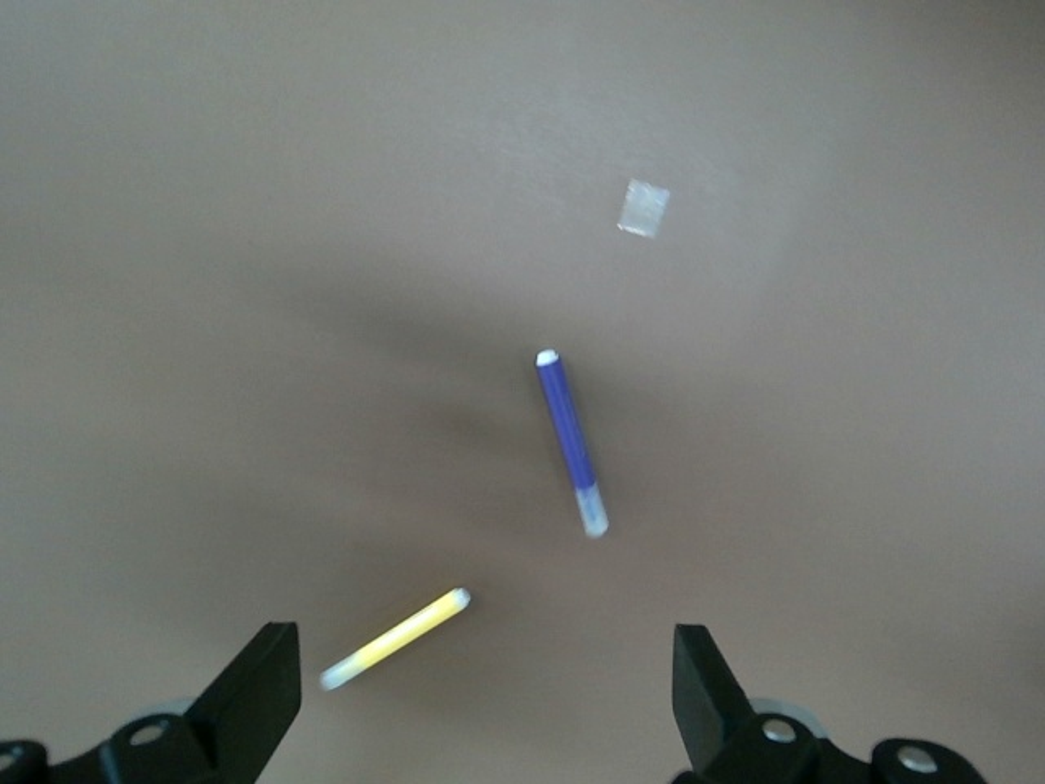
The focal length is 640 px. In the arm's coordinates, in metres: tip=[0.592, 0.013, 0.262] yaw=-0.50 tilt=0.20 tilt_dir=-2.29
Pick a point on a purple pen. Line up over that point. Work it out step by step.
Purple pen: at (549, 366)
Going straight down, the gripper lands at: (528, 380)
Gap right in the image ~ 0.013 m
Gap up in the image ~ 0.011 m
Image right, in the arm's axes = (cos(yaw), sin(yaw)) = (cos(-0.50), sin(-0.50)) = (0.878, -0.479)
Image up, in the arm's axes = (-sin(yaw), cos(yaw)) = (0.479, 0.878)
Move = gap right * image right + gap up * image up = 0.013 * (0.878, -0.479) + 0.011 * (0.479, 0.878) = (0.017, 0.003) m
Target = tip + move = (0.592, 0.013) + (0.017, 0.003) = (0.609, 0.016) m
Distance to move = sqrt(0.017**2 + 0.003**2) = 0.017 m
Already lined up (within 0.02 m)? 0.017 < 0.02, so yes
